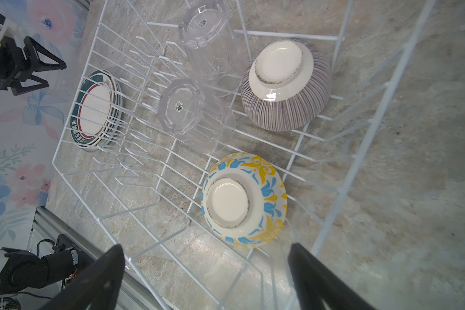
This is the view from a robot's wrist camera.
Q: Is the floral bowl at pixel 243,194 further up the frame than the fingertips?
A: yes
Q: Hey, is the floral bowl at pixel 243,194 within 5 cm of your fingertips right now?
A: no
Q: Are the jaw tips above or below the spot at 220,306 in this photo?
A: above
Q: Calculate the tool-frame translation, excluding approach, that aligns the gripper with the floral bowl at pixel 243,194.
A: right by 4.2 cm / down by 3.5 cm
